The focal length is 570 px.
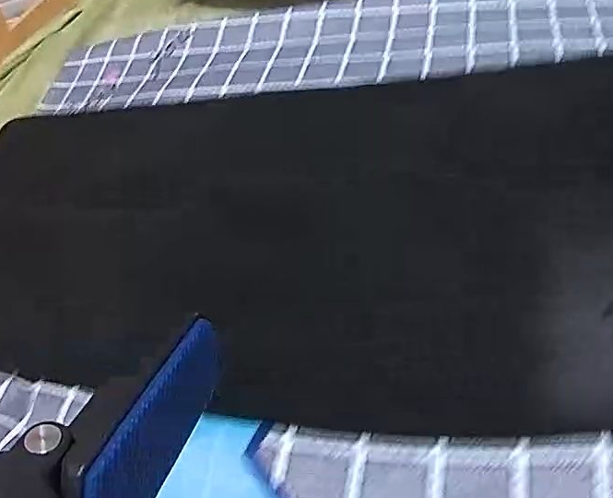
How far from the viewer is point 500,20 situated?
0.512m

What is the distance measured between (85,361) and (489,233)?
0.292 metres

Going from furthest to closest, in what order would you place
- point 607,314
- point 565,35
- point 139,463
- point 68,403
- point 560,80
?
point 565,35, point 560,80, point 68,403, point 607,314, point 139,463

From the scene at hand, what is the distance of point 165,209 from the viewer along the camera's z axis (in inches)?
18.12

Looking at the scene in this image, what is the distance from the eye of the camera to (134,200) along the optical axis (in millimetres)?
482

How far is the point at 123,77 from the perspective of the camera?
2.152 ft

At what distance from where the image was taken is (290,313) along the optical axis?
1.159 feet

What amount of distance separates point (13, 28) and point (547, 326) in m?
0.910

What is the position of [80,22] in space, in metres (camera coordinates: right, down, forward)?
(-0.412, -0.361, 0.878)

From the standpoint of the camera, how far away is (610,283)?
0.938 ft

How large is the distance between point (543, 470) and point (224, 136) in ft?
1.251

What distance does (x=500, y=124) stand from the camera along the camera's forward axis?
410mm

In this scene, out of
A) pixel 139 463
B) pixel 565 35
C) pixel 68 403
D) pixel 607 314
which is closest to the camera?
pixel 139 463

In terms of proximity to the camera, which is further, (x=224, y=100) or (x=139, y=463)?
(x=224, y=100)

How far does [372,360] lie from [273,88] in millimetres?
327

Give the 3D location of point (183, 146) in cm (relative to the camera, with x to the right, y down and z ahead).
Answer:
(-11.6, -9.0, 51.5)

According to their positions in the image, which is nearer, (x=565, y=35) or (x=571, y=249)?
(x=571, y=249)

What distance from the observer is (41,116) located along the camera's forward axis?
0.634 metres

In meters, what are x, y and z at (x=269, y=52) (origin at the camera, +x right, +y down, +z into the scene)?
(-0.046, -0.209, 0.593)

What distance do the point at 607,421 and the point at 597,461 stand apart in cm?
2.2

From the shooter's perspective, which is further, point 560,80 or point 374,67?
point 374,67

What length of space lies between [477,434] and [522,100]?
0.889 feet

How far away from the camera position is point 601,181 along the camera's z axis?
336 mm
